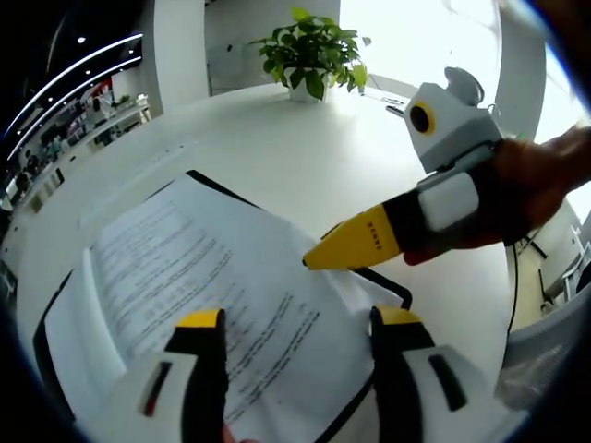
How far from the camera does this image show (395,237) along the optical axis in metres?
0.090

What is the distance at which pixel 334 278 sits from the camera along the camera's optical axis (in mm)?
138

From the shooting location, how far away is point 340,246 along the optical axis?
101 mm

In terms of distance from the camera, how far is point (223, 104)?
23.34 inches

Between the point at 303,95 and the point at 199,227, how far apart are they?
57.1 centimetres

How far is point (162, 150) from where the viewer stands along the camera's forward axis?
0.326 m

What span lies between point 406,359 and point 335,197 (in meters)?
0.184

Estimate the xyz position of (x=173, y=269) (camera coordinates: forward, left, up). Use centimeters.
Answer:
(13.7, 10.6, -4.1)

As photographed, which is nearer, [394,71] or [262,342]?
[262,342]

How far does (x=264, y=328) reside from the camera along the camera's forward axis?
0.112 metres

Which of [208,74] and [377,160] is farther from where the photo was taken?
[208,74]

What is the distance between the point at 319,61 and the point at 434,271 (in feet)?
1.941

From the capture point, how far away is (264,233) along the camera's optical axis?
170mm

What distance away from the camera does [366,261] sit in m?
0.097

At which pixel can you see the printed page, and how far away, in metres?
(186, 268), 0.140 metres

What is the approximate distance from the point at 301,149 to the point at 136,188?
0.937ft

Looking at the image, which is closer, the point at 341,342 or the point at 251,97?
the point at 341,342

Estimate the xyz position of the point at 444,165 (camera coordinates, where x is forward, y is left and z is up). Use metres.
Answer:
(0.121, -0.119, 0.045)
